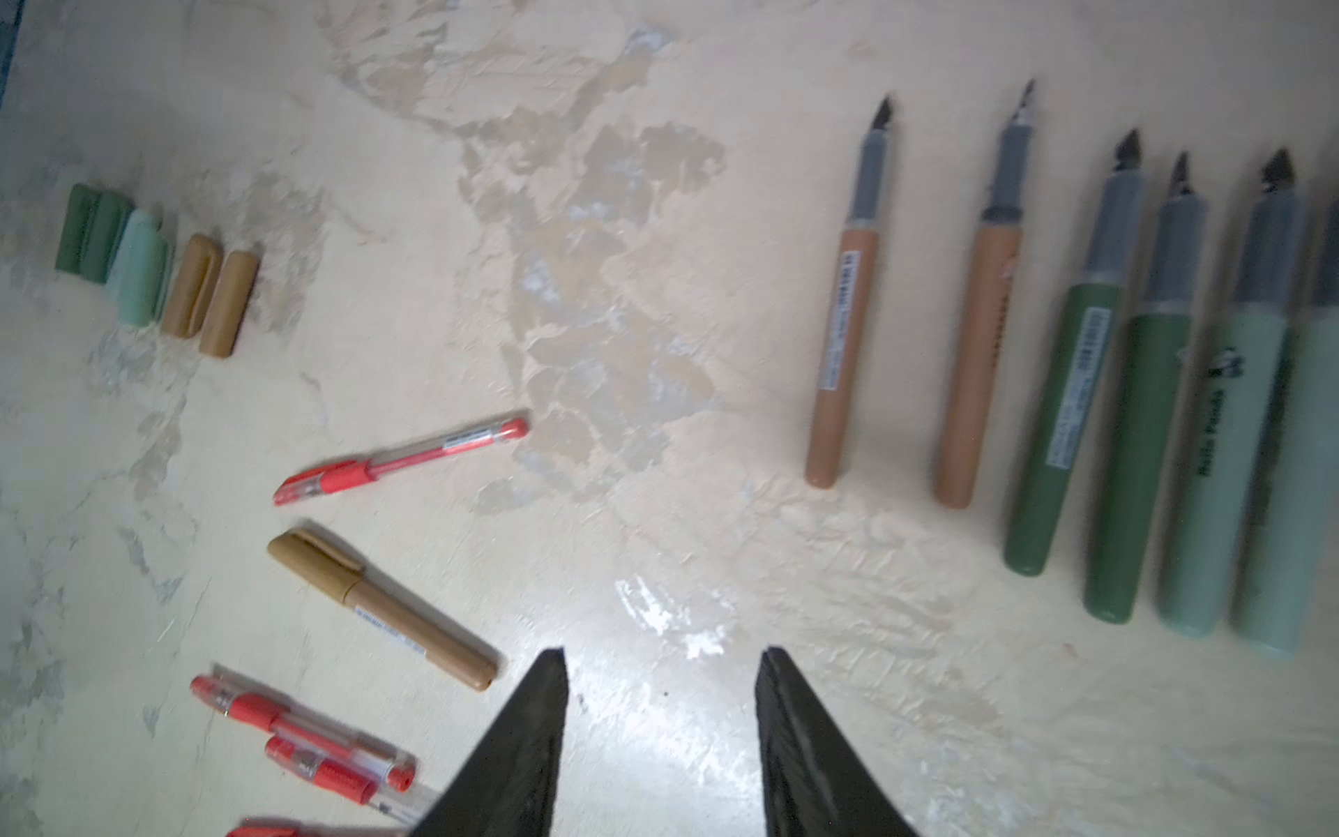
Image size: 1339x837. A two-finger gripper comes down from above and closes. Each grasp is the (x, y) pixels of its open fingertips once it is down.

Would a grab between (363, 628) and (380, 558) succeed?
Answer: Yes

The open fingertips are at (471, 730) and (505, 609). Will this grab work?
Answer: No

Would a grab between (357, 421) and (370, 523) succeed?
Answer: Yes

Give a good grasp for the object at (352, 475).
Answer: [[398, 435], [407, 495]]

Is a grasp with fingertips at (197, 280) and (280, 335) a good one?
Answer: No

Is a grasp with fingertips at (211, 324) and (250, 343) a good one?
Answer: Yes

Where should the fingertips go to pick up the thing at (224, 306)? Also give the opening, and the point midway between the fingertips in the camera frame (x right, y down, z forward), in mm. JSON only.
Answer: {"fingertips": [[218, 382], [255, 229]], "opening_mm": 85, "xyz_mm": [-243, -57, 269]}

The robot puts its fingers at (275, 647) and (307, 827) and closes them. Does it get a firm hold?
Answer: Yes

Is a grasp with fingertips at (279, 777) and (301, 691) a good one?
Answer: Yes

